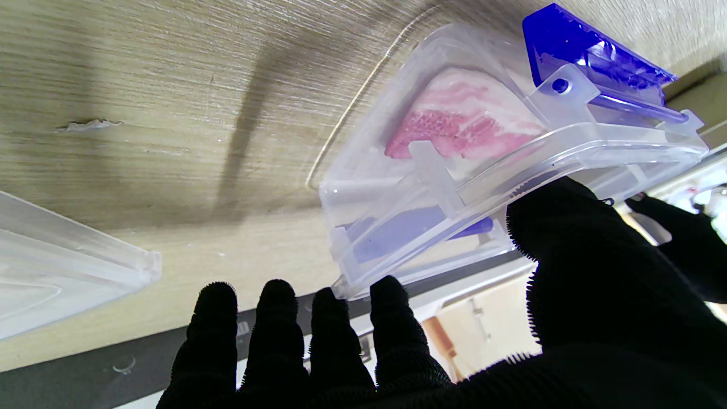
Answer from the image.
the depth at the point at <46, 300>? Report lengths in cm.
18.2 cm.
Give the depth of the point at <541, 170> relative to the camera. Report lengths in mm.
77 mm.
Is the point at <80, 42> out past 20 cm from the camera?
No.
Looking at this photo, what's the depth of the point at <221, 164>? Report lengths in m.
0.140 m.
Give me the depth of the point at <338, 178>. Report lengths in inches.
7.0 in.
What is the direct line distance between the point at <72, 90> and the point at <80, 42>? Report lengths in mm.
17 mm.
